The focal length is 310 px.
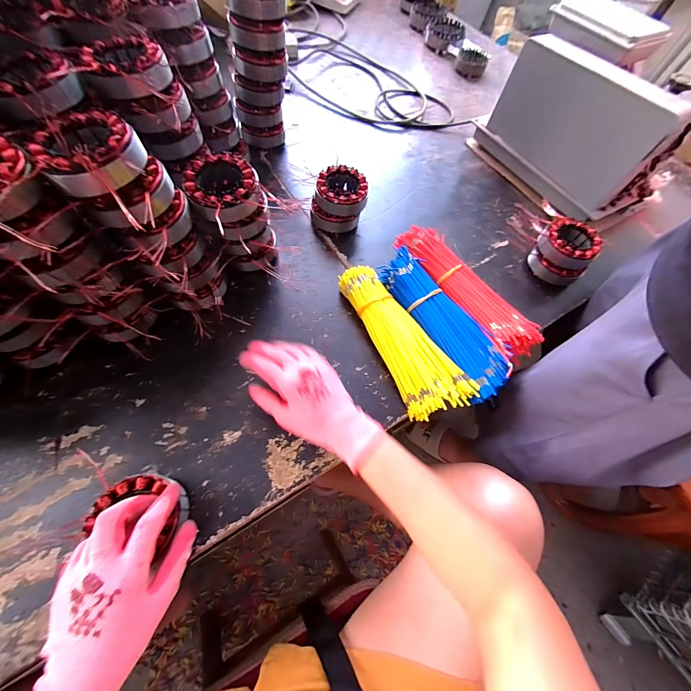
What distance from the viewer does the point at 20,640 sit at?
0.933 ft

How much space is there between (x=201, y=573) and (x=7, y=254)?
976mm

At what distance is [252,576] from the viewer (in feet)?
2.54

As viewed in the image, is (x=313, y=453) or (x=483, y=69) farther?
(x=483, y=69)

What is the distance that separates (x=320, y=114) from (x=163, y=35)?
0.37 meters

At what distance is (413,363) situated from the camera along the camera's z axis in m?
0.41

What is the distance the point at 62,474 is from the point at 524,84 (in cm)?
93.8

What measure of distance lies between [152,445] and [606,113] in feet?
2.74

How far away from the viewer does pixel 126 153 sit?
0.908 feet

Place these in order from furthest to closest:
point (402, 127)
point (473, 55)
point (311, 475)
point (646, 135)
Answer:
1. point (473, 55)
2. point (402, 127)
3. point (646, 135)
4. point (311, 475)

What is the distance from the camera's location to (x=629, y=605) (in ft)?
2.33

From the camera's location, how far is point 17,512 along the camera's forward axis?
1.089 feet

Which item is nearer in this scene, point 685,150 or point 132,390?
point 132,390

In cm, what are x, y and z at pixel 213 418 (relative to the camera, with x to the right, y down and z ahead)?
(-16.8, 9.3, 39.4)

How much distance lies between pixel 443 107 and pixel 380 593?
1.00m

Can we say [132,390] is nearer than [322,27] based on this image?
Yes

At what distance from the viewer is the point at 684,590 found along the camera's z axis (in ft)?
2.16

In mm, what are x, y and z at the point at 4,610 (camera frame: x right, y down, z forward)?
(-323, 251, 294)

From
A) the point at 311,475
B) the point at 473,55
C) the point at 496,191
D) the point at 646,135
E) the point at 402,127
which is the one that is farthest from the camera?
the point at 473,55

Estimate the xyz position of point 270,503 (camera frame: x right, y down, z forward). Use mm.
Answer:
(-86, 180, 352)

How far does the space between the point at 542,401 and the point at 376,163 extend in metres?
0.55

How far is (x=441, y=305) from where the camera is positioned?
45.3 centimetres

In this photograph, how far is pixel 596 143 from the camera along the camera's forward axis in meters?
0.53
